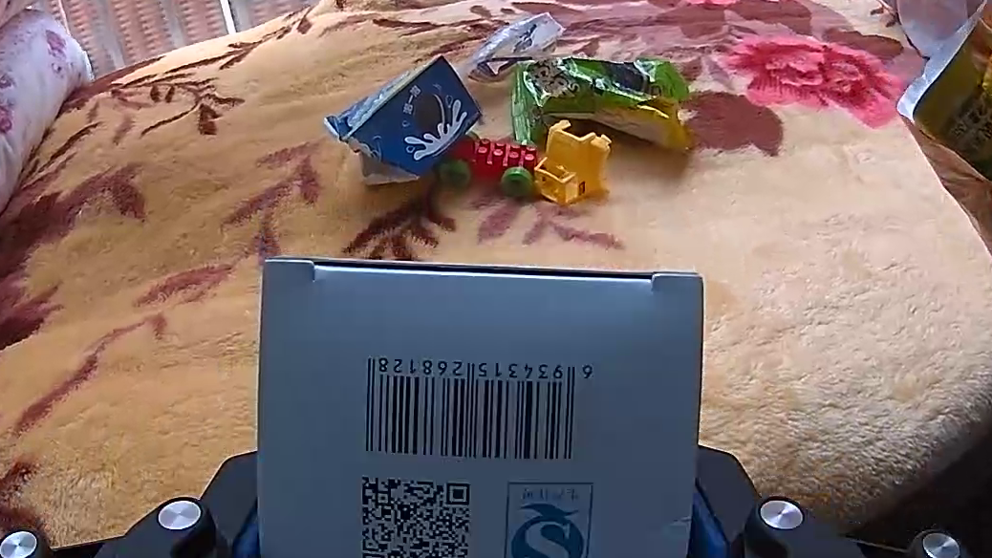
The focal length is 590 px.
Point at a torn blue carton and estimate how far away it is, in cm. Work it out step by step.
Position in the image: (406, 124)
Opposite edges: (386, 87), (432, 170)
Apparent span = √((432 − 386)² + (170 − 87)²) = 95 px
Physical span ≈ 5.7 cm
Depth = focal length × physical span ÷ apparent span = 590 × 5.7 ÷ 95 = 35.4 cm
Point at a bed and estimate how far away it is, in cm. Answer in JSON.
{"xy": [812, 248], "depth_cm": 27.5}
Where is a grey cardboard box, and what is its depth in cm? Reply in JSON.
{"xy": [480, 460], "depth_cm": 7.5}
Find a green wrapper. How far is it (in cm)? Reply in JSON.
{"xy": [597, 96], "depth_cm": 37.8}
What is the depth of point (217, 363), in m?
0.246
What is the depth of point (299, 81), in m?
0.507
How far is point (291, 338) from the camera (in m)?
0.078
